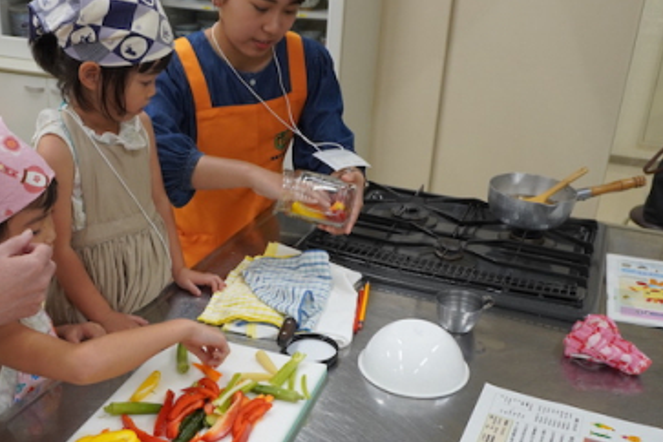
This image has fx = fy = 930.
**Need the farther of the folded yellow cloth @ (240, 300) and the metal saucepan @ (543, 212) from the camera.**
metal saucepan

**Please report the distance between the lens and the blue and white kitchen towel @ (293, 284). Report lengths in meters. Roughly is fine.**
1.6

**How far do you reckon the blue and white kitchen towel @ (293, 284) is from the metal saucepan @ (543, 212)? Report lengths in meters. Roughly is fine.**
0.6

